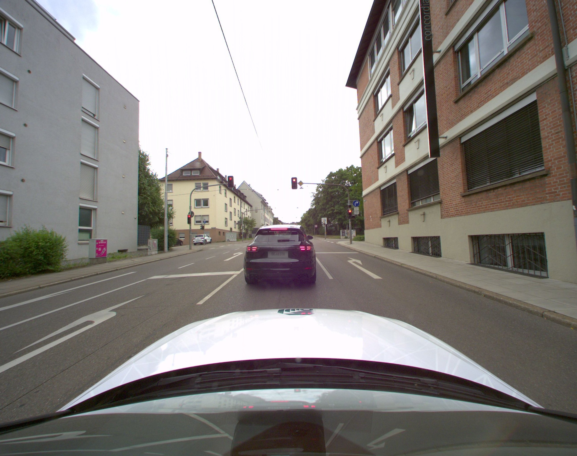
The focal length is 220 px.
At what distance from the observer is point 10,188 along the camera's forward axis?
9952 millimetres

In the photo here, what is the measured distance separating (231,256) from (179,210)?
29.9 m

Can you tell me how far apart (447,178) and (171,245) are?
64.4 ft

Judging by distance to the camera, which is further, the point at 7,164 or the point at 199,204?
the point at 199,204

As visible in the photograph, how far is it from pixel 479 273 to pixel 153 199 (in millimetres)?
23303

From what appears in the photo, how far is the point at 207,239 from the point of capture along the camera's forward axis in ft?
112

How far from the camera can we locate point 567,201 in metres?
5.07

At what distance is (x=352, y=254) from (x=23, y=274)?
14492mm

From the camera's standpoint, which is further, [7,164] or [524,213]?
[7,164]

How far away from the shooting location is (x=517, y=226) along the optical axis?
623 centimetres

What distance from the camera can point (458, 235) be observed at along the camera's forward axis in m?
8.46

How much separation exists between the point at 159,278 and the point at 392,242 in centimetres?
1351

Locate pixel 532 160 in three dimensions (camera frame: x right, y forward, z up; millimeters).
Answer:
(6542, 5897, 1792)

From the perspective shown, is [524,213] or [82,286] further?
[82,286]

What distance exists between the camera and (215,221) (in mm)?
37559

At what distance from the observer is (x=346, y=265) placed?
8729 millimetres

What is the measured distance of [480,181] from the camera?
759 centimetres

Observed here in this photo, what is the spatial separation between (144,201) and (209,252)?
25.9ft

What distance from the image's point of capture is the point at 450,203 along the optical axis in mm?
8908

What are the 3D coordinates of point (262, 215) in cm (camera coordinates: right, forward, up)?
(-1009, 7306, 359)

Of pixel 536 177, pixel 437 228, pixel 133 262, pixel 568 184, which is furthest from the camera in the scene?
pixel 133 262

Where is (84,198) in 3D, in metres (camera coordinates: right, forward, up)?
(-13.13, 13.64, 1.77)

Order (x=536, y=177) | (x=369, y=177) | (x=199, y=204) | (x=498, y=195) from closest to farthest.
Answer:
(x=536, y=177), (x=498, y=195), (x=369, y=177), (x=199, y=204)
